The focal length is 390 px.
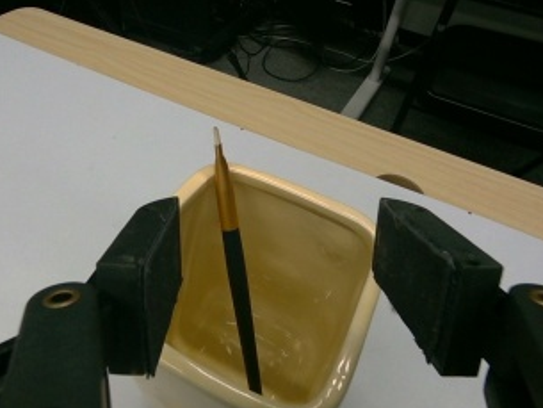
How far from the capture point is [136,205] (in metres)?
0.282

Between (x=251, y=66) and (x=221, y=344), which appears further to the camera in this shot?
(x=251, y=66)

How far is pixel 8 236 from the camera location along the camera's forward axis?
0.251 metres

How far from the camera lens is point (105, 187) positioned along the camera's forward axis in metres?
0.290

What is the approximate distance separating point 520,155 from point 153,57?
4.841 feet

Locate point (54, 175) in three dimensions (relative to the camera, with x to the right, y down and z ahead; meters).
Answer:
(-0.170, -0.022, 0.291)

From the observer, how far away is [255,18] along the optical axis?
179.8 cm

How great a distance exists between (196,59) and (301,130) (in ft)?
4.409

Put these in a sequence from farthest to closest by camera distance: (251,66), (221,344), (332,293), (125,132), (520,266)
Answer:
(251,66)
(125,132)
(520,266)
(221,344)
(332,293)

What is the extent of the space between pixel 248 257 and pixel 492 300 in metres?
0.138

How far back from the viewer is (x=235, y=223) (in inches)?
6.32

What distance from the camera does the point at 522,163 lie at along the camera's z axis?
4.775ft

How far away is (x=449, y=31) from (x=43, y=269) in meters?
1.140

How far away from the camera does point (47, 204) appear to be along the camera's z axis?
273 millimetres

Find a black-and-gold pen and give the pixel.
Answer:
[235,264]

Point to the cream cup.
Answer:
(332, 344)

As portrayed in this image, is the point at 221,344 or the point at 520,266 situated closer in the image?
the point at 221,344

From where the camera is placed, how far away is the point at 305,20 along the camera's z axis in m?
1.934

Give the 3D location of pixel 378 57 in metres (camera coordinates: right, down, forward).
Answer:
(0.417, -0.576, 1.551)
